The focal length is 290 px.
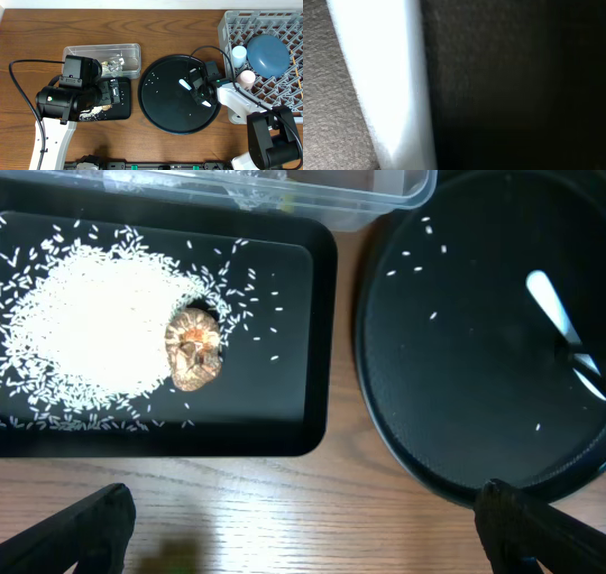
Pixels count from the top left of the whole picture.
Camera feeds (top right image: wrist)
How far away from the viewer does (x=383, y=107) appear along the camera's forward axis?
8.5cm

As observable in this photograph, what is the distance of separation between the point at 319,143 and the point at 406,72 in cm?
3.7

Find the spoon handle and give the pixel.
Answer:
(379, 85)

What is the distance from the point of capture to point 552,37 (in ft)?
0.301

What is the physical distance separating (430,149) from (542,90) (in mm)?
38

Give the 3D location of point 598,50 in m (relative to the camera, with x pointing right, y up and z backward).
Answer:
(0.042, 0.010, -0.095)

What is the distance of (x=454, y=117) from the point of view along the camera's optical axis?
9.0 centimetres

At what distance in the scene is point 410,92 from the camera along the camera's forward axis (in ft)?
0.282

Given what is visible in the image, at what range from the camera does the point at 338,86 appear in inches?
3.36

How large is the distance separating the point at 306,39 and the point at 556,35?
0.075 meters

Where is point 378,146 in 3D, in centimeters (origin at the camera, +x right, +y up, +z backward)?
(-2.3, -1.9, -8.6)

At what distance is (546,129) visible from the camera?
0.314ft

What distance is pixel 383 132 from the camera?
0.280ft

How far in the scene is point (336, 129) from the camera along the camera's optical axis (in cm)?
8.7
